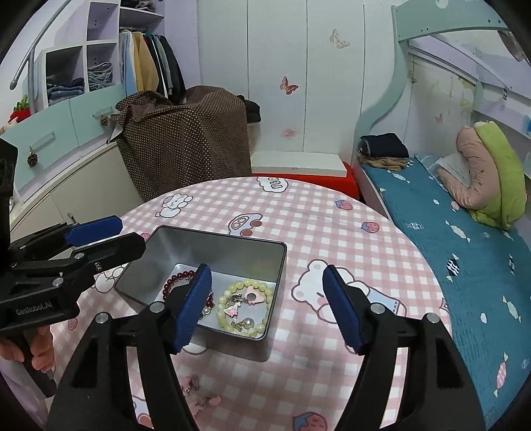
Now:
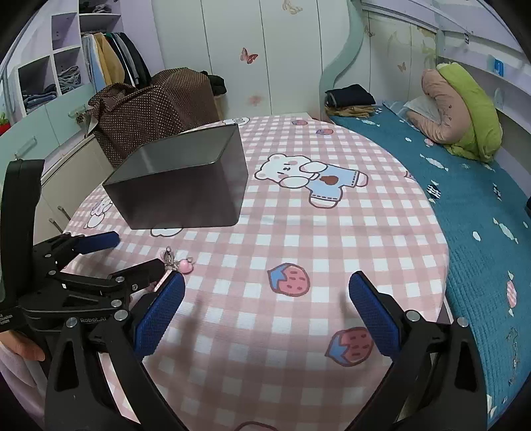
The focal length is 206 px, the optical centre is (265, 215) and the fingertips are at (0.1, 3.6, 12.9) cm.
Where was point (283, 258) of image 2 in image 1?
[309, 406]
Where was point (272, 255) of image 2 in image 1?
[299, 402]
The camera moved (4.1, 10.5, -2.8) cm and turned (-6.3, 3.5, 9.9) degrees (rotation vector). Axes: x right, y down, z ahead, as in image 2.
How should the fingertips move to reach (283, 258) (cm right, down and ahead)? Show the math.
Match in image 1: (309, 406)
Lens distortion: too large to triangulate
Estimated depth ~ 15.9 cm
Right of the camera = (x - centre x) * depth / focal length = (283 - 265) * 15.9 / 206 = 1.4 cm
Down from the camera = (y - centre y) * depth / focal length = (258 - 215) * 15.9 / 206 = 3.3 cm
From the fingertips = (right, down, depth) - fingertips = (1.4, 3.3, 15.9) - (0.1, 3.6, 12.9) = (1.3, -0.3, 3.0) cm
Would the fingertips close on that exact spot? no
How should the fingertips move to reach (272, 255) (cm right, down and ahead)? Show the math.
Match in image 1: (299, 402)
Lens distortion: too large to triangulate
Estimated depth ~ 16.3 cm
Right of the camera = (x - centre x) * depth / focal length = (272 - 265) * 16.3 / 206 = 0.6 cm
Down from the camera = (y - centre y) * depth / focal length = (255 - 215) * 16.3 / 206 = 3.2 cm
From the fingertips = (right, down, depth) - fingertips = (0.6, 3.2, 16.3) - (0.1, 3.6, 12.9) = (0.5, -0.4, 3.4) cm
Would the fingertips close on that exact spot? no
